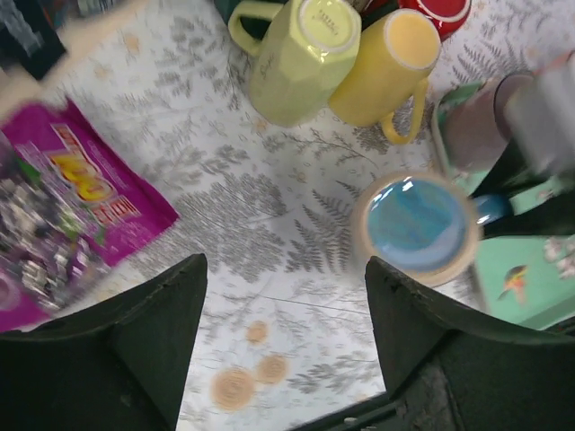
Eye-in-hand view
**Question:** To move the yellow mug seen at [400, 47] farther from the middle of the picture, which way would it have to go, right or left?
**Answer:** Right

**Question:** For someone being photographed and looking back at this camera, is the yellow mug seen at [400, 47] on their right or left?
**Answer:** Left

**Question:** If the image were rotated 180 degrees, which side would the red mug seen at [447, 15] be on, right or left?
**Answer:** Left

